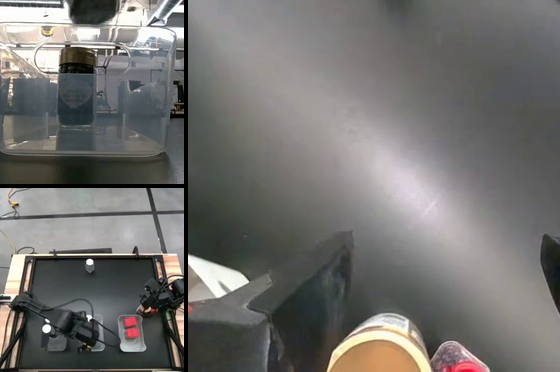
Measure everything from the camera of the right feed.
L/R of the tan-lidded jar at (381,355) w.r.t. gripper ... Left
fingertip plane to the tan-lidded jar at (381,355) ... 0.03 m
